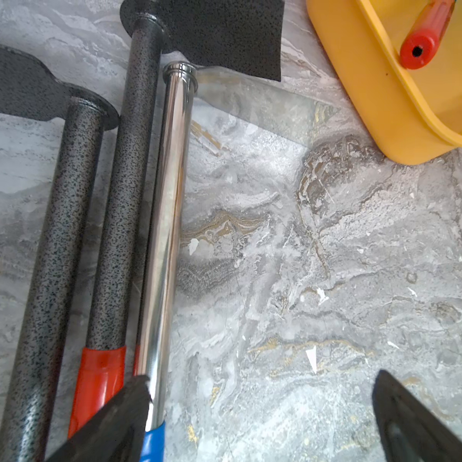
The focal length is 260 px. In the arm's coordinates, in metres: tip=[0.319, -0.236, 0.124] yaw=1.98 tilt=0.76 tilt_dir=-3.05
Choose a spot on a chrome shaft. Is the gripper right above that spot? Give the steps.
Chrome shaft: pixel (160, 268)
Spot straight below the gripper: (219, 344)
Gap right in the image ≈ -0.044 m
Gap up in the image ≈ 0.049 m
Image right, in the arm's axes = (cos(yaw), sin(yaw)) = (cos(1.98), sin(1.98)) = (-0.398, 0.917)
Image up, in the arm's axes = (-sin(yaw), cos(yaw)) = (-0.917, -0.398)
Move = gap right · image right + gap up · image up = -0.044 · (-0.398, 0.917) + 0.049 · (-0.917, -0.398) = (-0.027, -0.060) m
Goal = tip + move = (0.319, -0.236) + (-0.027, -0.060) = (0.292, -0.296) m
Length of the move = √((-0.027)² + (-0.060)²) = 0.066 m
Lined up (within 0.02 m)? 0.066 ≥ 0.02, so no
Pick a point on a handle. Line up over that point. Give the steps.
Handle: pixel (419, 47)
Spot straight below the gripper: (219, 344)
Gap right in the image ≈ 0.127 m
Gap up in the image ≈ 0.200 m
Image right, in the arm's axes = (cos(yaw), sin(yaw)) = (cos(1.98), sin(1.98)) = (-0.398, 0.917)
Image up, in the arm's axes = (-sin(yaw), cos(yaw)) = (-0.917, -0.398)
Move = gap right · image right + gap up · image up = 0.127 · (-0.398, 0.917) + 0.200 · (-0.917, -0.398) = (-0.234, 0.037) m
Goal = tip + move = (0.319, -0.236) + (-0.234, 0.037) = (0.085, -0.199) m
Length of the move = √((-0.234)² + 0.037²) = 0.237 m
Lined up before moving (within 0.02 m)? 0.237 ≥ 0.02, so no
